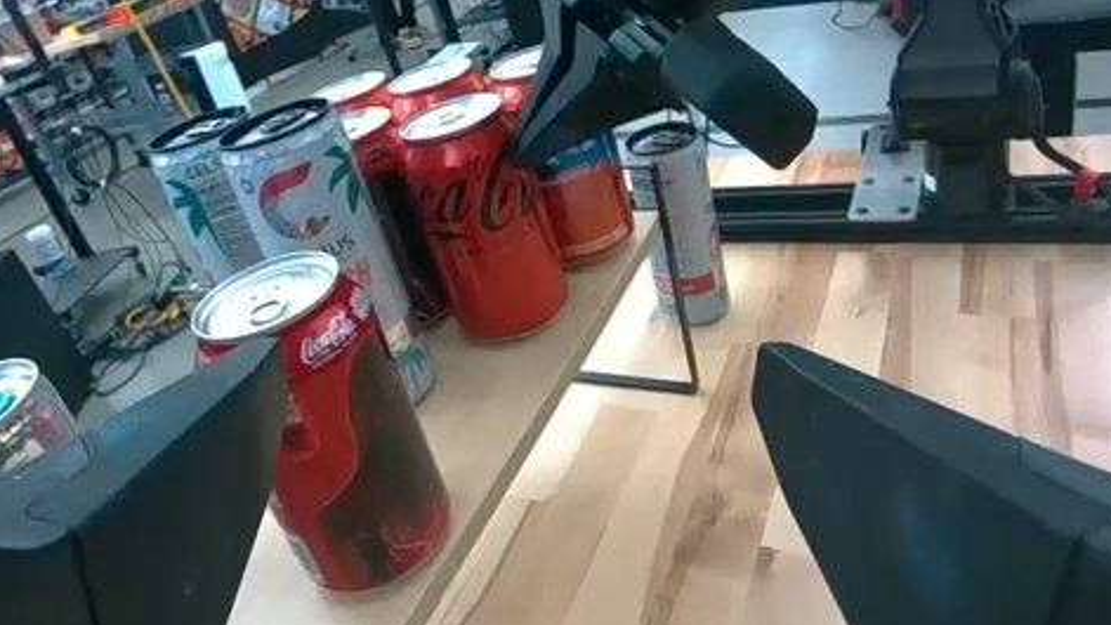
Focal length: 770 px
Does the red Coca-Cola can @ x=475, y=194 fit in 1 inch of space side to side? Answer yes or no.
no
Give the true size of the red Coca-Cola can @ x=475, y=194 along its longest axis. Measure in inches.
5.0
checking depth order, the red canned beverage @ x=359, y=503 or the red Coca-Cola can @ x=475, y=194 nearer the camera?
red canned beverage
